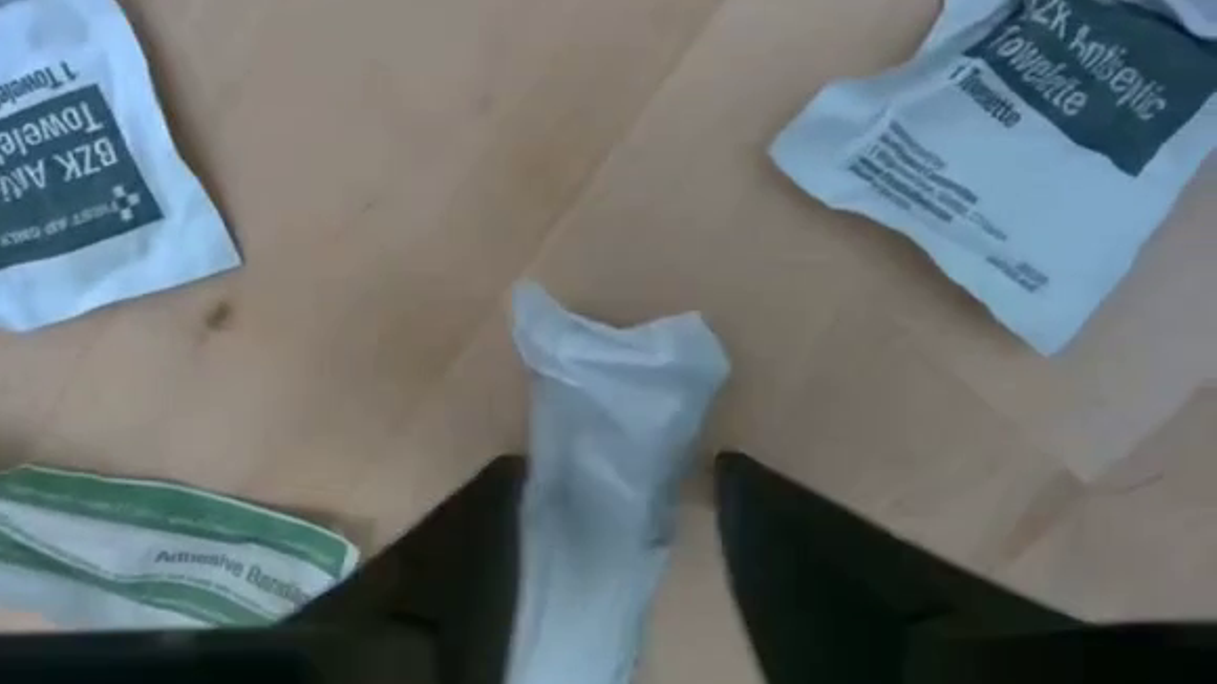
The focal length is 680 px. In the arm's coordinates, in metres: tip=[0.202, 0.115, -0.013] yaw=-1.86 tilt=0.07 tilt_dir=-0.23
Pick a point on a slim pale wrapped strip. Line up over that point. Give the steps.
Slim pale wrapped strip: at (599, 468)
Going straight down, the gripper lands at: (614, 477)
Error right in the image: about -0.003 m
Error up in the image: about 0.004 m
Image right, in the arm's axes = (cos(yaw), sin(yaw)) = (cos(-1.86), sin(-1.86)) = (-0.285, -0.958)
Image up, in the arm's axes = (-sin(yaw), cos(yaw)) = (0.958, -0.285)
Move = error right * image right + error up * image up = -0.003 * (-0.285, -0.958) + 0.004 * (0.958, -0.285) = (0.005, 0.002) m
New position = tip + move = (0.202, 0.115) + (0.005, 0.002) = (0.207, 0.117) m
Length of the move = sqrt(0.005^2 + 0.002^2) = 0.005 m
Lined up before moving (within 0.02 m)? 0.005 < 0.02, so yes
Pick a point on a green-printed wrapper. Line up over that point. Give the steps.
Green-printed wrapper: at (87, 529)
Going straight down, the gripper lands at: (614, 477)
Error right in the image: about -0.086 m
Error up in the image: about -0.008 m
Image right, in the arm's axes = (cos(yaw), sin(yaw)) = (cos(-1.86), sin(-1.86)) = (-0.285, -0.958)
Image up, in the arm's axes = (-sin(yaw), cos(yaw)) = (0.958, -0.285)
Move = error right * image right + error up * image up = -0.086 * (-0.285, -0.958) + (-0.008) * (0.958, -0.285) = (0.017, 0.085) m
New position = tip + move = (0.202, 0.115) + (0.017, 0.085) = (0.219, 0.200) m
Length of the move = sqrt(0.017^2 + 0.085^2) = 0.087 m
Lined up before moving (within 0.02 m)? 0.087 >= 0.02, so no
